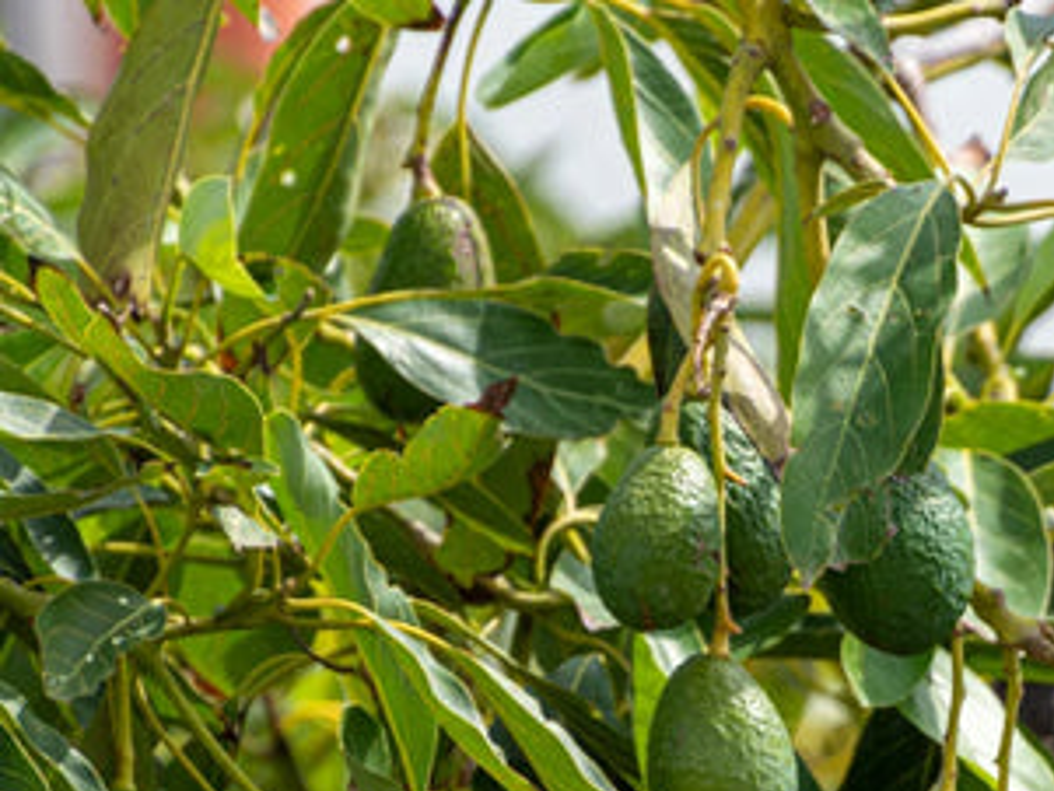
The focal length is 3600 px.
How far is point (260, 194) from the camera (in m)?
1.68
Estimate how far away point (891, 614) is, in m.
1.35
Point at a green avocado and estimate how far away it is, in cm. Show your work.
Position in the image: (421, 267)
Edge pixels: (379, 411), (449, 197)
Size in pixels = √((449 - 379)² + (411 - 197)²) = 225 px
Actual size ≈ 9.6 cm
Distance from the camera = focal length · actual size / size in pixels = 3600 · 9.6 / 225 = 153.6 cm
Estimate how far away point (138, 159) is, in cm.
143.9
